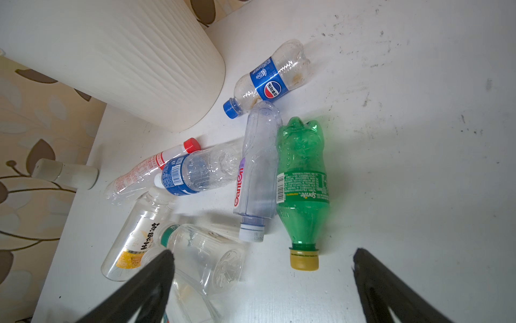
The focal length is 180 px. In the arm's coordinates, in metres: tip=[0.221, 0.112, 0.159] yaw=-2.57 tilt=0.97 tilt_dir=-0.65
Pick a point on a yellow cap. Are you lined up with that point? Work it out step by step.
Yellow cap: pixel (303, 260)
Spot straight below the gripper: (310, 251)
Offset right in the image ≈ -0.007 m
Offset up in the image ≈ -0.007 m
Image right, in the arm's axes = (cos(yaw), sin(yaw)) = (cos(-2.57), sin(-2.57)) = (-0.841, -0.541)
Image up, in the arm's axes = (-sin(yaw), cos(yaw)) = (0.541, -0.841)
Move = offset right × image right + offset up × image up = -0.007 × (-0.841, -0.541) + (-0.007) × (0.541, -0.841) = (0.002, 0.010) m
New position = tip + move = (0.221, 0.112) + (0.002, 0.010) = (0.223, 0.122) m
Length of the move = √(0.002² + 0.010²) = 0.010 m
Lined up (within 0.02 m)? 0.010 < 0.02, so yes
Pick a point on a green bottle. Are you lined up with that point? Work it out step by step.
Green bottle: pixel (301, 187)
Spot straight below the gripper: (310, 251)
Offset right in the image ≈ 0.002 m
Offset up in the image ≈ 0.057 m
Image right, in the arm's axes = (cos(yaw), sin(yaw)) = (cos(-2.57), sin(-2.57)) = (-0.841, -0.541)
Image up, in the arm's axes = (-sin(yaw), cos(yaw)) = (0.541, -0.841)
Move = offset right × image right + offset up × image up = 0.002 × (-0.841, -0.541) + 0.057 × (0.541, -0.841) = (0.029, -0.049) m
New position = tip + move = (0.221, 0.112) + (0.029, -0.049) = (0.250, 0.063) m
Length of the move = √(0.029² + (-0.049)²) = 0.057 m
Lined up (within 0.02 m)? 0.057 ≥ 0.02, so no
